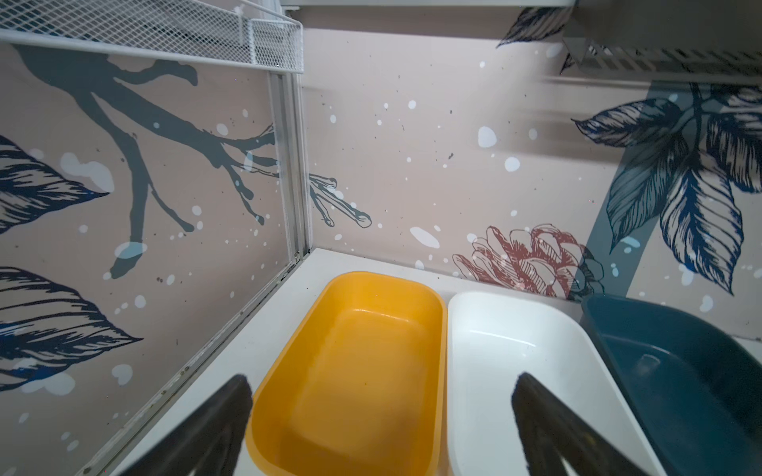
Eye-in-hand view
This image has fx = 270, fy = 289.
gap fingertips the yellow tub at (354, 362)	27.9 cm.
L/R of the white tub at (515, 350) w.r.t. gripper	Right.
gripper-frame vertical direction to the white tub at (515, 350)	Down.
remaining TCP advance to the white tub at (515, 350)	19.8 cm.
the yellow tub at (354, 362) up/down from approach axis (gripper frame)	Down 21.1 cm.
